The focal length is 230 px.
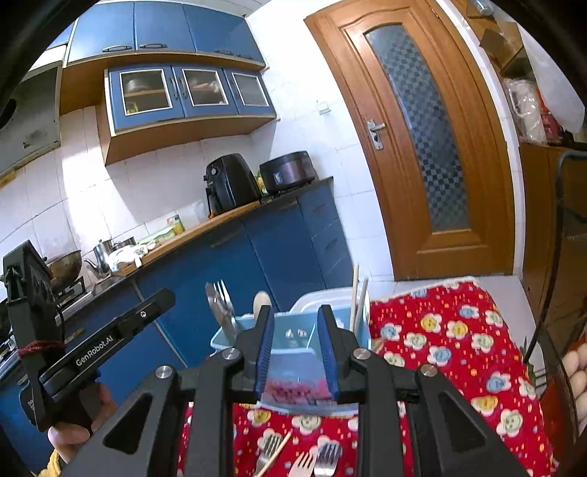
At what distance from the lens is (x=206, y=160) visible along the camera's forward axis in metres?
1.27

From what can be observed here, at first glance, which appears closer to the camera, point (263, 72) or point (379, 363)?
point (379, 363)

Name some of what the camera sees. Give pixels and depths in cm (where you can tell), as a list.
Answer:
- blue utensil box [293, 337]: 28.5 cm
- red flowery worktop [458, 348]: 24.9 cm
- forks [312, 462]

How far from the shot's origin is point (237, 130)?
1.34 metres

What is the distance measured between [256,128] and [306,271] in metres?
1.14

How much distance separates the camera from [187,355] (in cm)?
62.0

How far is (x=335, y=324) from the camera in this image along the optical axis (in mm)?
100

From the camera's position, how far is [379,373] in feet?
0.22

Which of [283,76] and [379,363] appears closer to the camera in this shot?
[379,363]

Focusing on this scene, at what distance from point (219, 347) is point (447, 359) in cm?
31.6

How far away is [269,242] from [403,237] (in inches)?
33.24

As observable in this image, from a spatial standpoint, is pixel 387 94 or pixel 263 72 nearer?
pixel 387 94

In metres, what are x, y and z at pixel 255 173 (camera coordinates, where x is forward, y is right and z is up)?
(1.598, -0.292, 0.616)

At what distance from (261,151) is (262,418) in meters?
1.68

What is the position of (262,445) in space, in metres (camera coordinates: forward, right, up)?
(0.213, -0.042, -0.249)

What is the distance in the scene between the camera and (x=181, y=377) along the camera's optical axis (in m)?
0.07

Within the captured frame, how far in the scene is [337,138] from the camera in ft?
4.08

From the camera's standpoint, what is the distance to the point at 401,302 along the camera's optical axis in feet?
1.26
